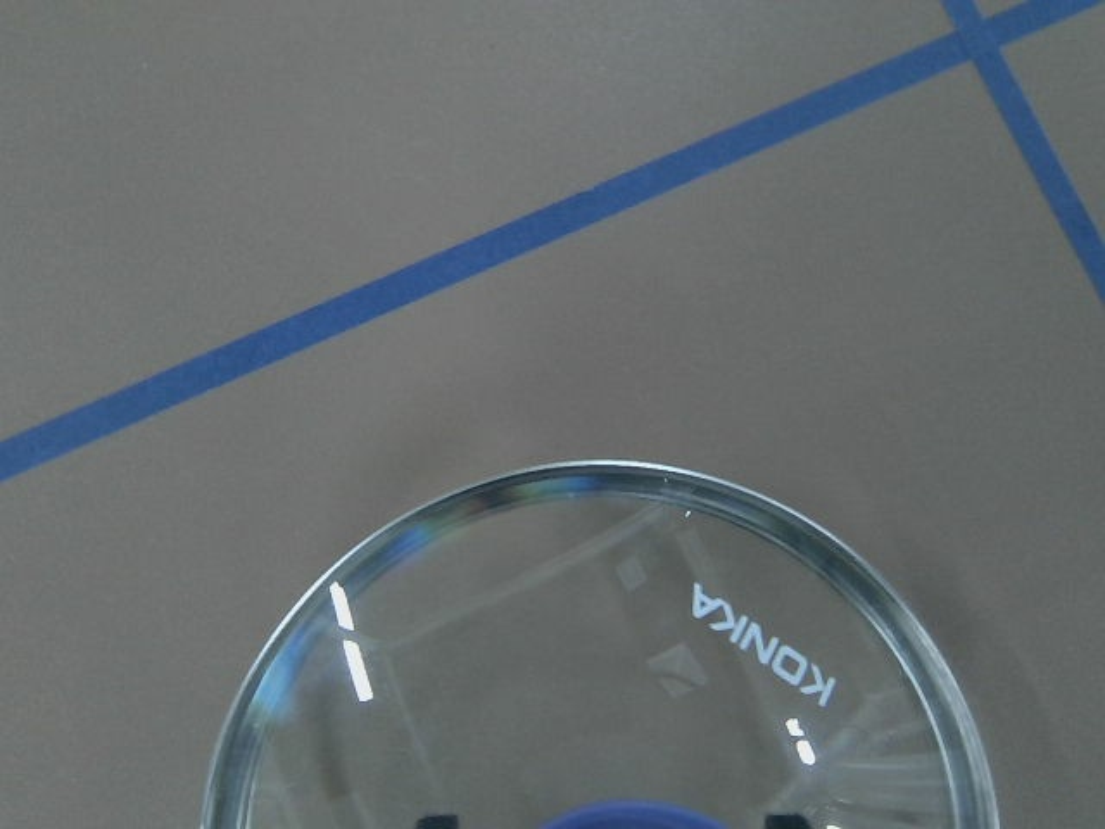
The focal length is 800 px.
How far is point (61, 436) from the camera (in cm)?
22.0
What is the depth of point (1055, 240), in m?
0.246
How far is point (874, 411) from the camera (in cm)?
23.7
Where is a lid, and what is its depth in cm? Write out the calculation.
Location: (599, 643)
Edges: (268, 645), (931, 645)
Size in pixels = 931 - 268 = 663 px
Actual size ≈ 16.6 cm
Distance from the camera = focal length * actual size / size in pixels = 800 * 16.6 / 663 = 20.0 cm
